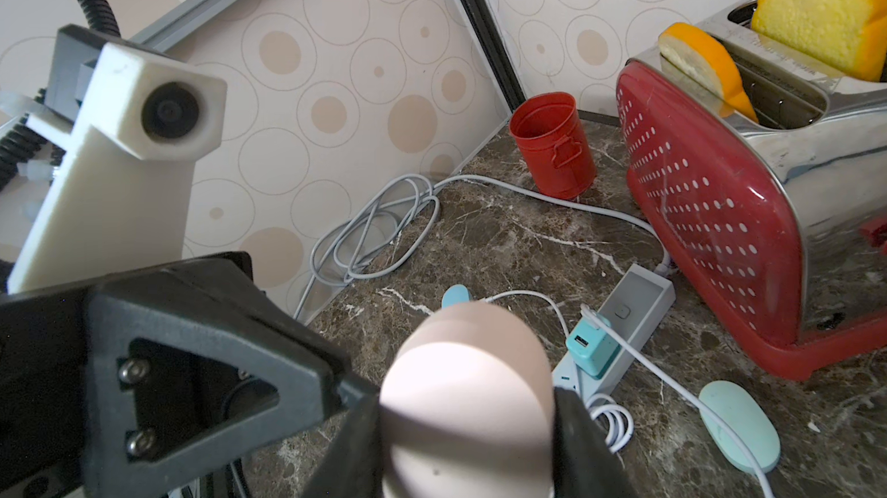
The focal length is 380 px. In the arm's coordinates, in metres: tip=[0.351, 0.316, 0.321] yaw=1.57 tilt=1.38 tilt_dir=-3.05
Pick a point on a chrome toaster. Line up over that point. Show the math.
Chrome toaster: pixel (833, 220)
Going straight down, the gripper lands at: (469, 414)
Error right in the image ≈ 0.169 m
Error up in the image ≈ 0.127 m
Image right, in the arm's axes = (cos(yaw), sin(yaw)) = (cos(1.57), sin(1.57)) = (0.001, 1.000)
Image up, in the arm's axes = (-sin(yaw), cos(yaw)) = (-1.000, 0.001)
Move = error right · image right + error up · image up = 0.169 · (0.001, 1.000) + 0.127 · (-1.000, 0.001) = (-0.127, 0.169) m
Goal = tip + move = (0.351, 0.316) + (-0.127, 0.169) = (0.224, 0.485) m
Distance to move = √((-0.127)² + 0.169²) = 0.211 m
Lined up already (within 0.02 m)? 0.211 ≥ 0.02, so no
